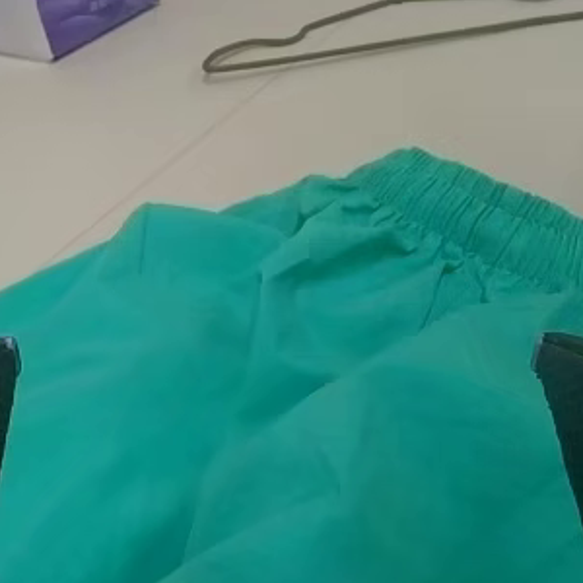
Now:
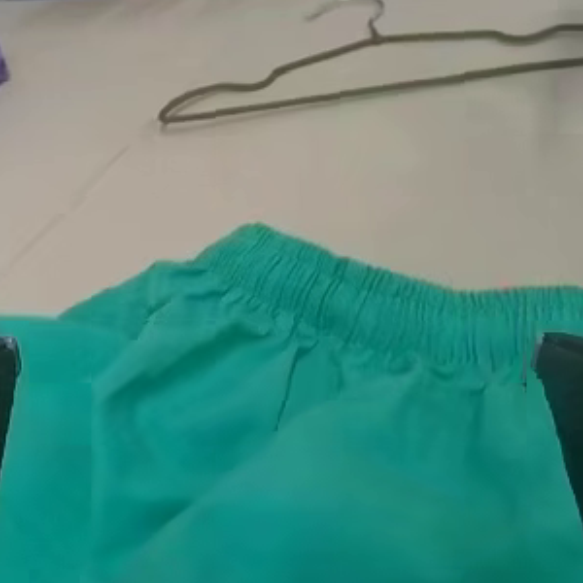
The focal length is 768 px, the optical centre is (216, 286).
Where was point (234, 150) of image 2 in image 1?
[382, 88]
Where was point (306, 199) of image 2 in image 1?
[453, 139]
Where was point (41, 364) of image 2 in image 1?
[201, 254]
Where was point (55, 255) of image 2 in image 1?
[203, 167]
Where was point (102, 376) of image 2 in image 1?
[257, 268]
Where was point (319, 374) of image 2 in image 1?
[466, 290]
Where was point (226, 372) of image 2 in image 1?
[374, 278]
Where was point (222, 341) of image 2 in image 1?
[373, 250]
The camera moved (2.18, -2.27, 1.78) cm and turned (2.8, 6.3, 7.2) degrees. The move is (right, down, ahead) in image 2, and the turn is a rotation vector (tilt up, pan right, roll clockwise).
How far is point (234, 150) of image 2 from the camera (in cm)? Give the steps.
Same point in image 1: (382, 88)
Lens distortion: small
Corrected for the turn = (382, 88) rotated by (-2.8, -6.3, -7.2) degrees = (271, 117)
Shift in x = 271 - 234 = 37 px
Pixels from centre = 271 - 216 = 55 px
Depth = (focal length · move right - pixels from centre · move ahead) / shift = (768 · 2.18 - 55 · 1.78) / 37 = (1674.24 - 97.9) / 37 = 1576.34 / 37 = 42.6 cm
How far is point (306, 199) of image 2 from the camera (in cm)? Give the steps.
Same point in image 1: (453, 139)
Lens distortion: small
Corrected for the turn = (453, 139) rotated by (-2.8, -6.3, -7.2) degrees = (345, 158)
Shift in y = 158 - 199 = -41 px
Pixels from centre = 158 - 286 = -128 px
Depth = (focal length · move down - pixels from centre · move ahead) / shift = (768 · (-2.27) - (-128) · 1.78) / (-41) = (-1743.36 - (-227.84)) / (-41) = -1515.52 / (-41) = 37.0 cm
